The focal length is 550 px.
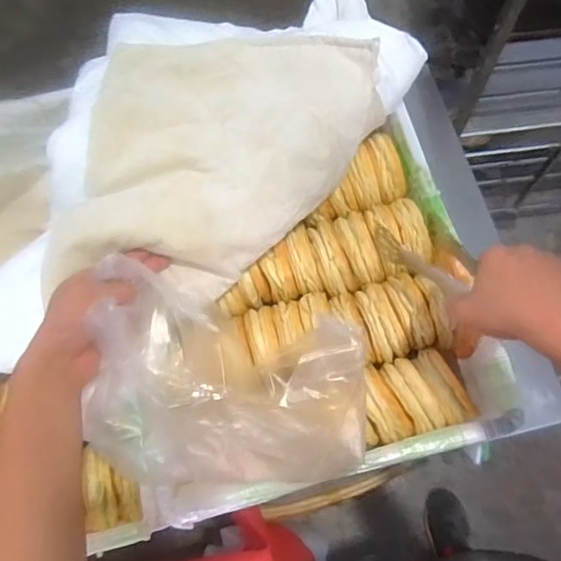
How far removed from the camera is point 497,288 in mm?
490

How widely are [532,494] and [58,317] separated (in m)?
1.446

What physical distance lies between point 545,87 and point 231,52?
971 mm

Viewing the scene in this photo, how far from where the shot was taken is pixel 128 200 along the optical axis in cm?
59.4

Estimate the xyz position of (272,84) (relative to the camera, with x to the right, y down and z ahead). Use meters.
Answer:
(-0.009, -0.230, 0.651)

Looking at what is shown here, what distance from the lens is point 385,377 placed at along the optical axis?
0.655m

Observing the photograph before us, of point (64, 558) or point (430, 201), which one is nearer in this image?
point (64, 558)

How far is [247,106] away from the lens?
651 millimetres

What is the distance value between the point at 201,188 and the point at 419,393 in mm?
337

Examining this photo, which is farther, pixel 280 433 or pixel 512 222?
pixel 512 222

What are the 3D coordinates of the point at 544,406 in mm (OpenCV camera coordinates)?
(352, 169, 740)

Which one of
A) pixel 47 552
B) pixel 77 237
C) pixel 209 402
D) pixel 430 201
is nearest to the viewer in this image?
pixel 47 552

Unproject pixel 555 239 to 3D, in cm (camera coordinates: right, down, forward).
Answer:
(83.7, -12.5, 168.7)

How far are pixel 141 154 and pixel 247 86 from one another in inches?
5.89

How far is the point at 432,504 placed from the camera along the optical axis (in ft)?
4.649

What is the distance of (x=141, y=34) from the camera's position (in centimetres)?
76.2

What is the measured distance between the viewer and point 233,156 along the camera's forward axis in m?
0.619

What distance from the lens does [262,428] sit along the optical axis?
47.4 cm

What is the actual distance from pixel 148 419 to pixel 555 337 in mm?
347

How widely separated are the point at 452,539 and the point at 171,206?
1191 millimetres

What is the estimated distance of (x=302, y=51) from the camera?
65.2 cm

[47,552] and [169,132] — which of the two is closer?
[47,552]

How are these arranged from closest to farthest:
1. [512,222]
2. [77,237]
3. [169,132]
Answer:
1. [77,237]
2. [169,132]
3. [512,222]
